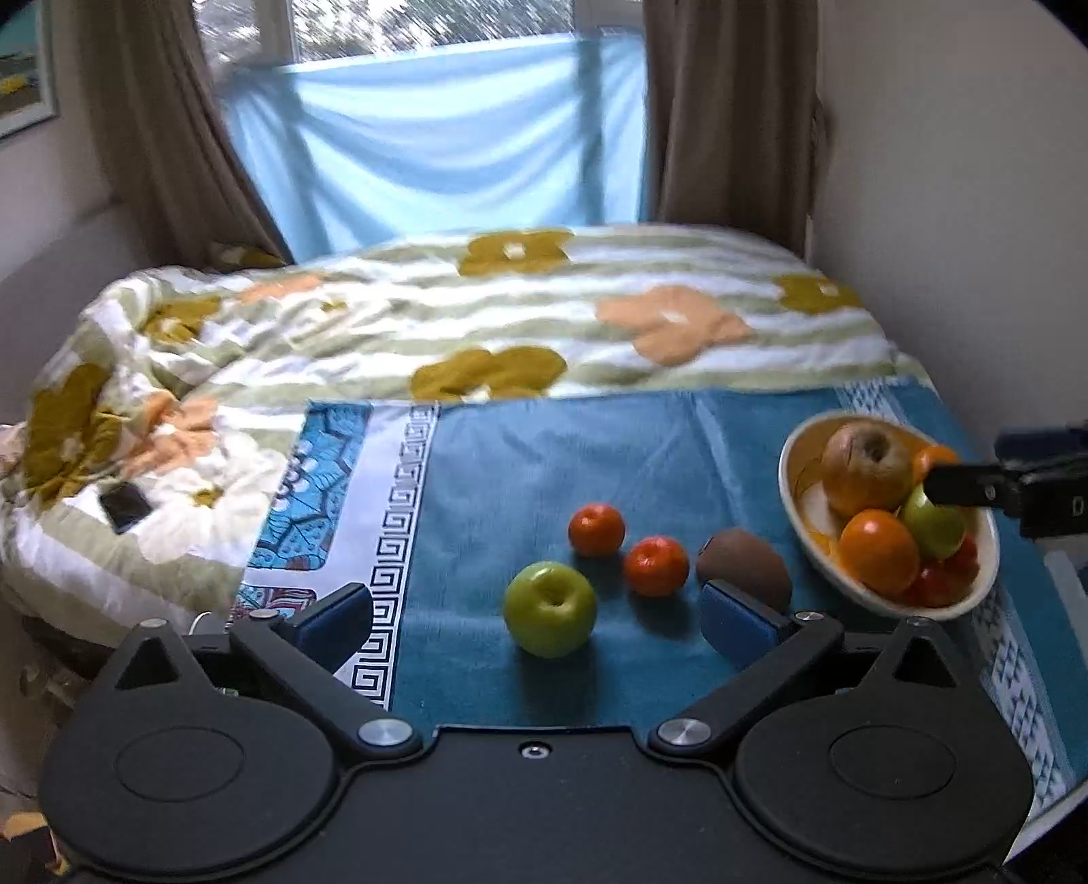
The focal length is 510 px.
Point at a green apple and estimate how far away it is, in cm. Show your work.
Position in the image: (549, 599)
Edge pixels: (533, 656), (564, 565)
Size in pixels = sqrt((564 - 533)**2 + (656 - 565)**2) = 96 px
Actual size ~ 5.3 cm
Distance = focal length * actual size / size in pixels = 510 * 5.3 / 96 = 28.2 cm
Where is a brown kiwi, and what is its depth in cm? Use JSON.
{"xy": [742, 565], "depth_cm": 28.4}
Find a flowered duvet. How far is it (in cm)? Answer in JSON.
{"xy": [477, 320], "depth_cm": 95.8}
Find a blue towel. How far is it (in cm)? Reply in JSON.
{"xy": [545, 449], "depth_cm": 41.4}
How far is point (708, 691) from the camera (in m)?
0.26
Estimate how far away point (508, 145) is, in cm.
134.4
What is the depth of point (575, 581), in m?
0.27
